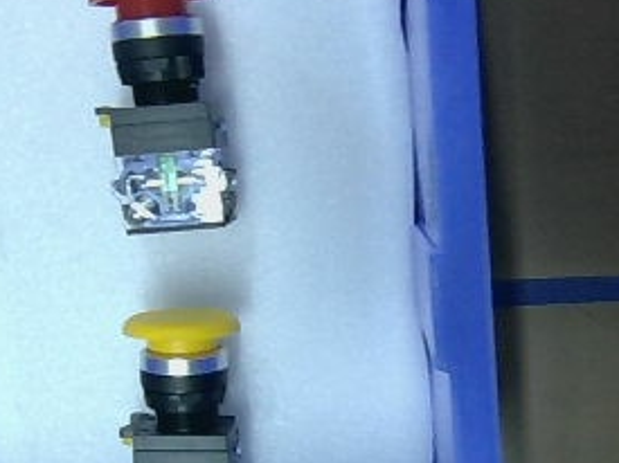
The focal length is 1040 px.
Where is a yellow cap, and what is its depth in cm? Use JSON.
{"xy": [181, 333], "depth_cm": 33.6}
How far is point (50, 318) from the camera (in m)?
0.366
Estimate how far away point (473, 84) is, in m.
0.247
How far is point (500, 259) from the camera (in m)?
0.388
